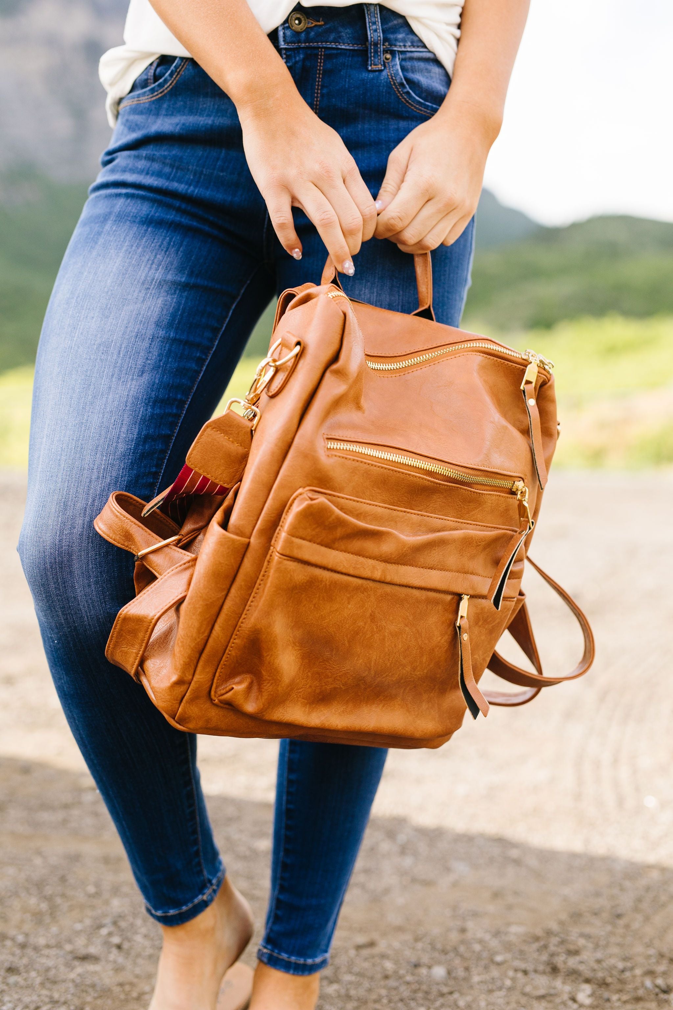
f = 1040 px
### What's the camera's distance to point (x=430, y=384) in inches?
32.7

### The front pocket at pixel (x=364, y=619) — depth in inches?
30.8

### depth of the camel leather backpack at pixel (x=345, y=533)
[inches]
29.9

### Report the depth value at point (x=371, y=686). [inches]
31.5

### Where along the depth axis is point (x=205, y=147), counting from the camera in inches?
33.9

